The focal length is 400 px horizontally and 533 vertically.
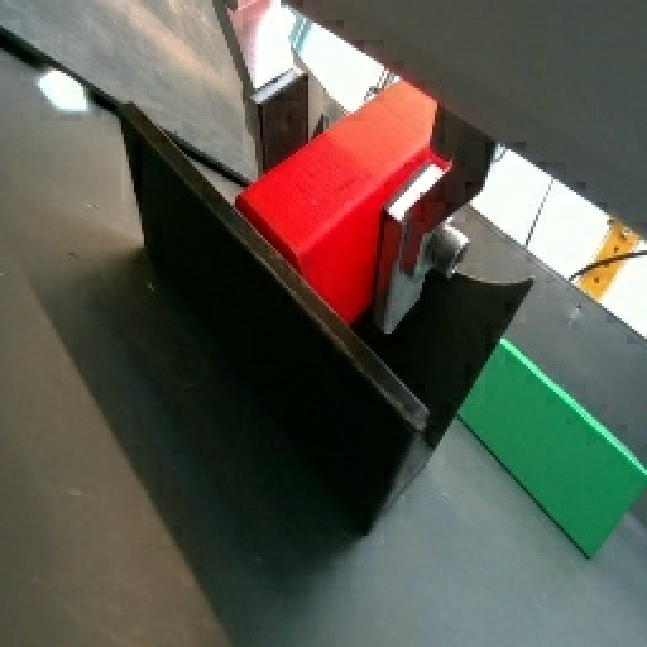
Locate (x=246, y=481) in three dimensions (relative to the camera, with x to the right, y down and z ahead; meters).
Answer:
(-0.017, 0.029, 0.097)

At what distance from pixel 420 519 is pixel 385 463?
58 millimetres

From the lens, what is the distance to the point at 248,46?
12.5cm

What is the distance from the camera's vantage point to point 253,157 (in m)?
0.444

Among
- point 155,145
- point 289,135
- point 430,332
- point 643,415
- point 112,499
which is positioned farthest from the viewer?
point 643,415

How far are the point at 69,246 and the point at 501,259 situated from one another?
1.855 ft

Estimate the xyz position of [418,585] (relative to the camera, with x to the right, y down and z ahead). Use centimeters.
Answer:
(2.9, 5.5, 11.0)

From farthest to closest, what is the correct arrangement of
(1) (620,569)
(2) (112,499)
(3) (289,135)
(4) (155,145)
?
(1) (620,569)
(3) (289,135)
(4) (155,145)
(2) (112,499)

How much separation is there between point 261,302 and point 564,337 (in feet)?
1.789

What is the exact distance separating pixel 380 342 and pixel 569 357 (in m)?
0.453

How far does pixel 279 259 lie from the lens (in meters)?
0.099

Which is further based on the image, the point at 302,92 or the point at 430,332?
the point at 430,332

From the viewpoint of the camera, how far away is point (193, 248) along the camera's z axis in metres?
0.123

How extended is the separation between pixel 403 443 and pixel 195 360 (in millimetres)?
68

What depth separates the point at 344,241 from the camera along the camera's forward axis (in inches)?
4.45

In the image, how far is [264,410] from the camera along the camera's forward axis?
0.125 m

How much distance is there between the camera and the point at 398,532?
12.3 centimetres

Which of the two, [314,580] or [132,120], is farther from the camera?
[132,120]

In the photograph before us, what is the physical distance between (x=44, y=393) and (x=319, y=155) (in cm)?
8.6

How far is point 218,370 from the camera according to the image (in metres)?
0.126

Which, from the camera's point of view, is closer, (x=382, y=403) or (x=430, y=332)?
(x=382, y=403)

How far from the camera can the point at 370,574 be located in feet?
0.330

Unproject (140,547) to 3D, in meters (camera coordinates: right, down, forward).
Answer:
(-0.031, 0.029, 0.068)
